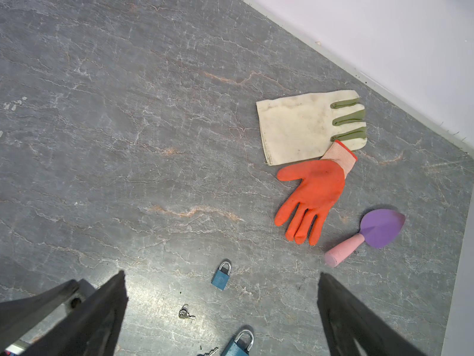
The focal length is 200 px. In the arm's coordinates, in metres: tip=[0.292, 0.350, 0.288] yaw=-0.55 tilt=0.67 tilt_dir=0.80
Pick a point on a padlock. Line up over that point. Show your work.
Padlock: pixel (221, 277)
Going straight down, the gripper lands at: (194, 230)
Gap right in the image ≈ 0.049 m
Gap up in the image ≈ -0.076 m
Image right, in the arm's axes = (cos(yaw), sin(yaw)) = (cos(-0.55), sin(-0.55)) = (0.853, -0.523)
Image up, in the arm's axes = (-sin(yaw), cos(yaw)) = (0.523, 0.853)
Move = gap right × image right + gap up × image up = 0.049 × (0.853, -0.523) + (-0.076) × (0.523, 0.853) = (0.002, -0.090) m
Goal = tip + move = (0.292, 0.350) + (0.002, -0.090) = (0.294, 0.260) m
Length of the move = √(0.002² + (-0.090)²) = 0.090 m
Lined up before the move (within 0.02 m)? 0.090 ≥ 0.02, so no
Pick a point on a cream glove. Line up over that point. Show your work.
Cream glove: pixel (304, 121)
Going straight down, the gripper lands at: (194, 230)
Gap right in the image ≈ 0.227 m
Gap up in the image ≈ 0.204 m
Image right, in the arm's axes = (cos(yaw), sin(yaw)) = (cos(-0.55), sin(-0.55)) = (0.853, -0.523)
Image up, in the arm's axes = (-sin(yaw), cos(yaw)) = (0.523, 0.853)
Move = gap right × image right + gap up × image up = 0.227 × (0.853, -0.523) + 0.204 × (0.523, 0.853) = (0.300, 0.055) m
Goal = tip + move = (0.292, 0.350) + (0.300, 0.055) = (0.592, 0.405) m
Length of the move = √(0.300² + 0.055²) = 0.305 m
Lined up before the move (within 0.02 m)? 0.305 ≥ 0.02, so no
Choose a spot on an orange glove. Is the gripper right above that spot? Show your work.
Orange glove: pixel (322, 174)
Going straight down, the gripper lands at: (194, 230)
Gap right in the image ≈ 0.253 m
Gap up in the image ≈ 0.098 m
Image right, in the arm's axes = (cos(yaw), sin(yaw)) = (cos(-0.55), sin(-0.55)) = (0.853, -0.523)
Image up, in the arm's axes = (-sin(yaw), cos(yaw)) = (0.523, 0.853)
Move = gap right × image right + gap up × image up = 0.253 × (0.853, -0.523) + 0.098 × (0.523, 0.853) = (0.267, -0.049) m
Goal = tip + move = (0.292, 0.350) + (0.267, -0.049) = (0.559, 0.301) m
Length of the move = √(0.267² + (-0.049)²) = 0.271 m
Lined up (within 0.02 m)? 0.271 ≥ 0.02, so no
